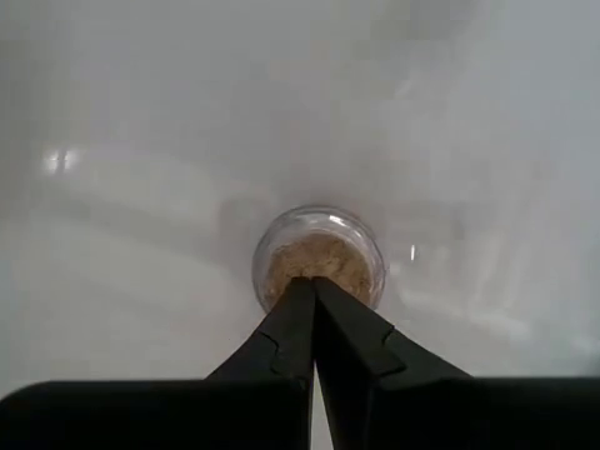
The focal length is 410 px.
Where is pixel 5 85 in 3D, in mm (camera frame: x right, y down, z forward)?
(-128, -61, 168)

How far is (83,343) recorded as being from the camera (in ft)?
0.602

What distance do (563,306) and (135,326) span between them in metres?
0.184

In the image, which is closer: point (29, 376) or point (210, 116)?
point (210, 116)

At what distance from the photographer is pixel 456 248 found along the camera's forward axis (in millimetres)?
170

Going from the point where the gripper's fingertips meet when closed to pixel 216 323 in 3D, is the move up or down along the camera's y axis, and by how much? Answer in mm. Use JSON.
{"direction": "down", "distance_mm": 25}

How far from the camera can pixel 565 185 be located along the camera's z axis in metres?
0.165

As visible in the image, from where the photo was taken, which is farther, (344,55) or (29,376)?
(29,376)

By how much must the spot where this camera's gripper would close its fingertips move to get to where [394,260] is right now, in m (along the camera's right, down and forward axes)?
(0.035, -0.004, 0.063)

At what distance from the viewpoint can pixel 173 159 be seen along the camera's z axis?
0.559 feet

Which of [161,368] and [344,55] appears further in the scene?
[161,368]

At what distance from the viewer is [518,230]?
0.168 metres

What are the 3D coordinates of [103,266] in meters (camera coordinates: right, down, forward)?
(-0.089, 0.019, 0.178)

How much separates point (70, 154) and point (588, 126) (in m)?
0.211

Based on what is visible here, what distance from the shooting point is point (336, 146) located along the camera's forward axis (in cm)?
16.7

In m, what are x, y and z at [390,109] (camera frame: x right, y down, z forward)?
(0.036, -0.046, 0.164)

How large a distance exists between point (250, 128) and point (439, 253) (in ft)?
0.306

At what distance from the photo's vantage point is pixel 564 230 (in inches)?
6.58

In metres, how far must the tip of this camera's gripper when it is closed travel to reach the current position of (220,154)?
0.086

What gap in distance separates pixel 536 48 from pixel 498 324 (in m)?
0.110

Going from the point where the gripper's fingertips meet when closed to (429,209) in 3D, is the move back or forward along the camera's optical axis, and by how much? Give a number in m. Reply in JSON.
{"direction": "forward", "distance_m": 0.059}

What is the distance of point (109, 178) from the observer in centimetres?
17.3

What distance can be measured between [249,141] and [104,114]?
0.064 meters

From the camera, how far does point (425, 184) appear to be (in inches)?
6.58

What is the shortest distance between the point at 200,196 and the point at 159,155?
25 millimetres
